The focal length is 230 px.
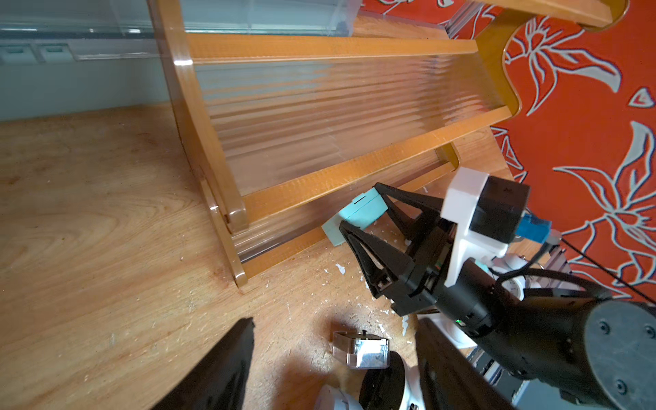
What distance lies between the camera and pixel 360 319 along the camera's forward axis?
341mm

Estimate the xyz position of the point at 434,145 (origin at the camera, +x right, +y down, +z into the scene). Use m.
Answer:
(0.121, -0.059, 0.272)

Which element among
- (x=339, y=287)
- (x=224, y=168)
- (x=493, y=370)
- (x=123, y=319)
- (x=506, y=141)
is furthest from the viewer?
(x=506, y=141)

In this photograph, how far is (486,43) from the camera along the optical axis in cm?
39.2

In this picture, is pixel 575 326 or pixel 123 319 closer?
pixel 575 326

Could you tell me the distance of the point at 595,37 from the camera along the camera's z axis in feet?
1.76

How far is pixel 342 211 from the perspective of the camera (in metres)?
0.25

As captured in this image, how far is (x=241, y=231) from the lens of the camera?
0.15 metres

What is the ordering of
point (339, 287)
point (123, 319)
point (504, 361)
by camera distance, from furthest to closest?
point (339, 287)
point (123, 319)
point (504, 361)

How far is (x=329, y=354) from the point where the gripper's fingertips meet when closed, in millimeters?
258

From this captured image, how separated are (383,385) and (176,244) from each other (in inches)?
11.58

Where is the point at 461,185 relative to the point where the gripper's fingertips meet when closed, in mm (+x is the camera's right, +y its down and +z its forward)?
(91, -59, 66)

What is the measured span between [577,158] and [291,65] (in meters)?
0.80

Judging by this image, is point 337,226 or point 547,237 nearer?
point 547,237

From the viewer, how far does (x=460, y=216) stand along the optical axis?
0.16 metres

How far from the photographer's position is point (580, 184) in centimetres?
62.0

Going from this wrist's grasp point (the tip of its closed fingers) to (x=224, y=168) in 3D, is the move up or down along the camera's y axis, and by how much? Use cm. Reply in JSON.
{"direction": "up", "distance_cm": 6.8}

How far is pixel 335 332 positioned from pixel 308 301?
0.174 feet

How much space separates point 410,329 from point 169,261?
0.36 meters

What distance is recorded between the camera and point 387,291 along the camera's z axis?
9.01 inches

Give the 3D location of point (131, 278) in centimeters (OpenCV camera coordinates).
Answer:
(-21.1, 7.9, 24.2)

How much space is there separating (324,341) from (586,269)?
2.655ft

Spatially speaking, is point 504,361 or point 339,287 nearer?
point 504,361

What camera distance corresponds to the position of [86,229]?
9.28 inches

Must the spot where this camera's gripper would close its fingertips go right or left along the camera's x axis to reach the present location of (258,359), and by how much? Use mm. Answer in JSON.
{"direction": "left", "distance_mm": 87}

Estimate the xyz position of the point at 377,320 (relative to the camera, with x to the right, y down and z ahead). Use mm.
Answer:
(71, 176, 354)

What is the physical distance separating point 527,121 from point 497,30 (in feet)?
1.43
